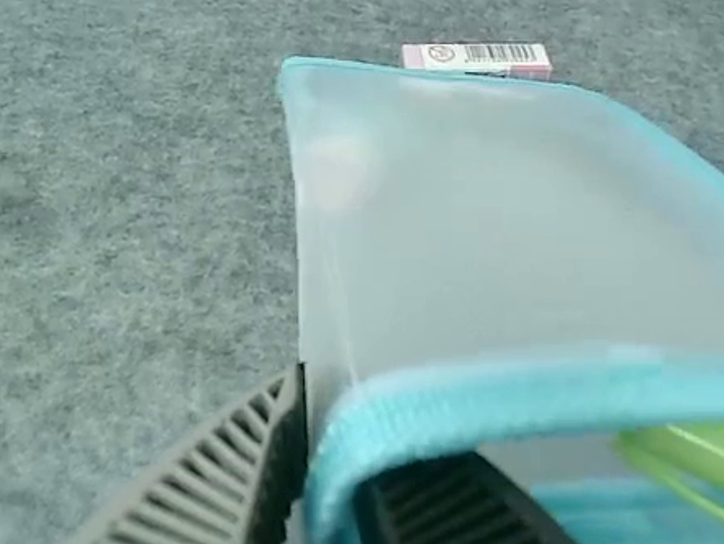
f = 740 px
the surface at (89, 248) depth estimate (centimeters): 22.4
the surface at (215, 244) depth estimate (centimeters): 23.0
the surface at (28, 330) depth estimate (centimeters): 20.7
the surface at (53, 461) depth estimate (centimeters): 18.8
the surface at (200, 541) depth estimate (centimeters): 8.9
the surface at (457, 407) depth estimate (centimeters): 9.8
